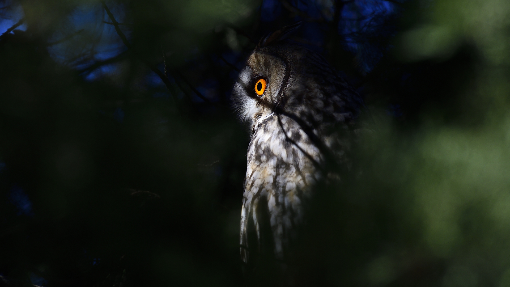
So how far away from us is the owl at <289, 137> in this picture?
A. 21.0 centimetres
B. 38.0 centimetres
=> B.
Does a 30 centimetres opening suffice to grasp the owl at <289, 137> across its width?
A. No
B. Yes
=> B.
